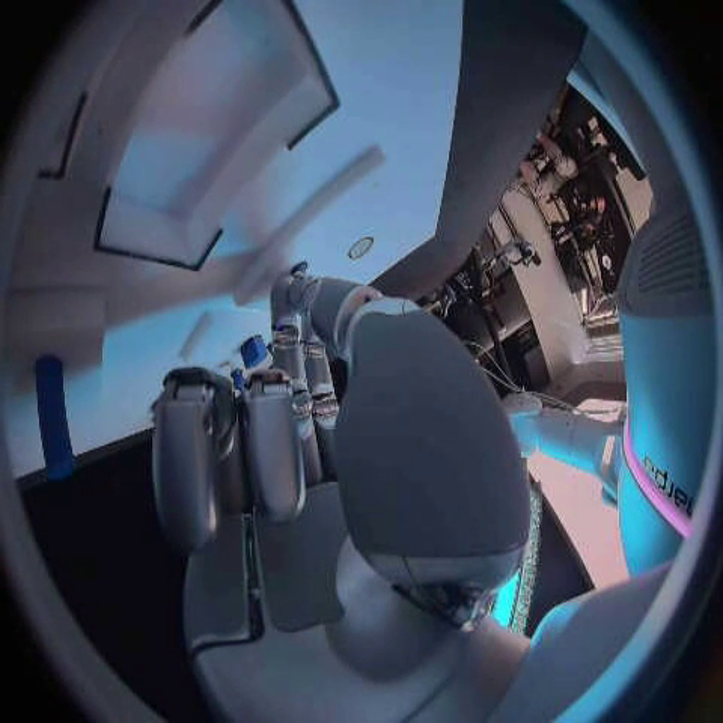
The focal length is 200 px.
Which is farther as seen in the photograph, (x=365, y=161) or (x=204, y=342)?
(x=204, y=342)

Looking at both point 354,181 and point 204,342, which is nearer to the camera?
point 354,181

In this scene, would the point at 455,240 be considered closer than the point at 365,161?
No

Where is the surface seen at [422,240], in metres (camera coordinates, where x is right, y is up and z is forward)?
(0.080, 0.117, 0.222)

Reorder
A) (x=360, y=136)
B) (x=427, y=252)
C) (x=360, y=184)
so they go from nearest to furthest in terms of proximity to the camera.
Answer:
(x=360, y=136), (x=360, y=184), (x=427, y=252)

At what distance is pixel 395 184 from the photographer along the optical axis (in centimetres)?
11.2

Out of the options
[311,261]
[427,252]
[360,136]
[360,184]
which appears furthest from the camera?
[427,252]

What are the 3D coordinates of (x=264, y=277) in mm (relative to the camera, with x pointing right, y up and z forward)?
(-57, 41, 114)

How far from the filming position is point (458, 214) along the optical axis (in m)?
0.21

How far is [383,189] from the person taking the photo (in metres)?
0.11

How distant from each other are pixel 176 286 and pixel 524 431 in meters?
0.58

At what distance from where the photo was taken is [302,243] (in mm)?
108

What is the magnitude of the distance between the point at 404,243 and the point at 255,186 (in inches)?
6.79

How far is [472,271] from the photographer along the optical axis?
1.850 feet

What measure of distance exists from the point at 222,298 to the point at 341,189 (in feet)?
0.29

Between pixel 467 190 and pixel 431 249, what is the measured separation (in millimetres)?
106

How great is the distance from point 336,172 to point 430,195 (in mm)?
101

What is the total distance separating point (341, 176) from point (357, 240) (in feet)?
0.18

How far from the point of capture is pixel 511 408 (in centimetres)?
38.6

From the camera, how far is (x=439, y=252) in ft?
1.00

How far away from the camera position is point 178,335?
0.345ft

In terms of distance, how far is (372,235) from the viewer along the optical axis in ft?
0.49

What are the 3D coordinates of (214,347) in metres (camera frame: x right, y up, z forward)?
(-0.118, 0.009, 0.145)
